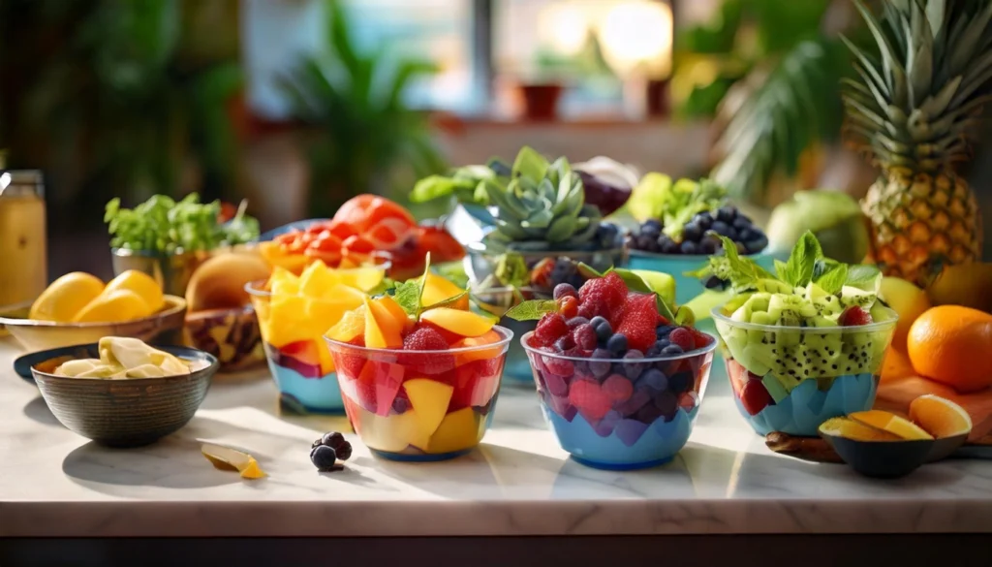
how long the yellow lemon wedge located at (891,424) in real life
About 2.4 inches.
how long the diced mango located at (458,321) in real life
About 2.0 inches.
Where along the depth axis is the diced mango located at (458,321), counting from the camera?
About 41.4 inches.
How far is the yellow lemon wedge located at (891,424) to the clear glass bowl located at (620,405)?
About 7.4 inches.
check: width of the fruit cup with kiwi located at (801,337) < 12 inches?
Yes.
